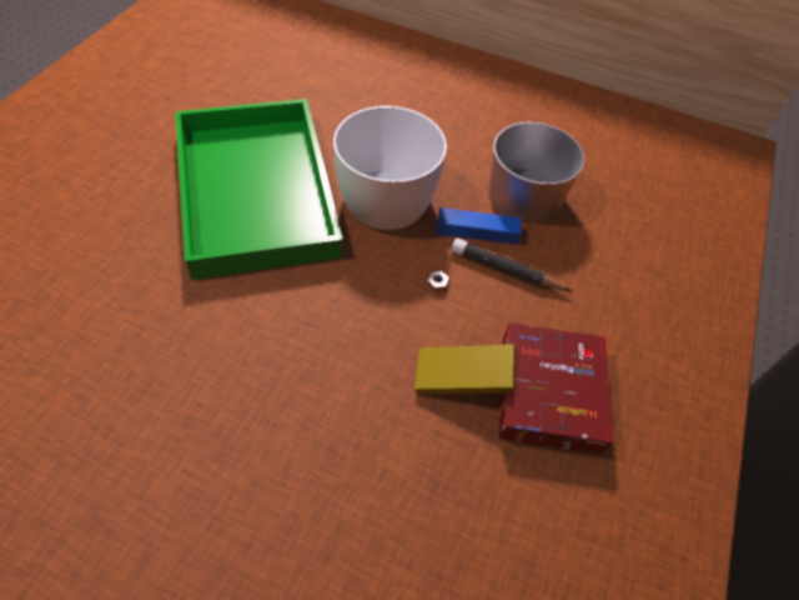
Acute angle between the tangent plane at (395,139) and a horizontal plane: 83 degrees
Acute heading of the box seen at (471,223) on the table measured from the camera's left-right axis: 6 degrees
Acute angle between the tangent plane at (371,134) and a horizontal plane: 85 degrees
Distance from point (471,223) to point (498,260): 0.057 m
